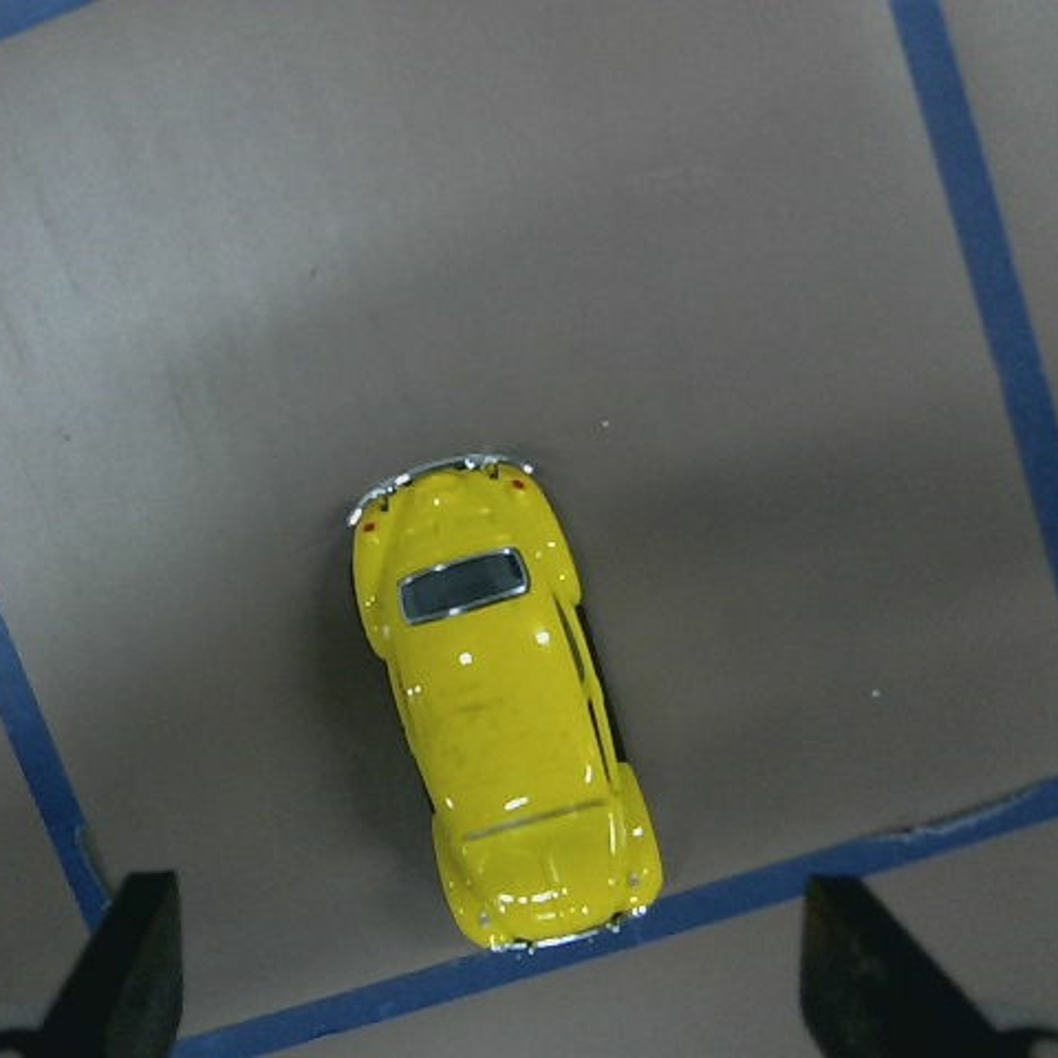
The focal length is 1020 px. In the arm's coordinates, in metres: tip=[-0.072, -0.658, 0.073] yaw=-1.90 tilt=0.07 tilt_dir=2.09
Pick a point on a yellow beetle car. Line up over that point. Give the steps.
Yellow beetle car: pixel (468, 589)
Going straight down, the gripper lands at: (474, 780)
Offset right in the image ≈ -0.002 m
Offset up in the image ≈ 0.040 m
Image right, in the arm's axes = (cos(yaw), sin(yaw)) = (cos(-1.90), sin(-1.90)) = (-0.323, -0.946)
Image up, in the arm's axes = (-sin(yaw), cos(yaw)) = (0.946, -0.323)
Move = offset right × image right + offset up × image up = -0.002 × (-0.323, -0.946) + 0.040 × (0.946, -0.323) = (0.038, -0.011) m
New position = tip + move = (-0.072, -0.658) + (0.038, -0.011) = (-0.034, -0.669) m
Length of the move = √(0.038² + (-0.011)²) = 0.040 m
Lined up before the move (within 0.02 m)? 0.040 ≥ 0.02, so no
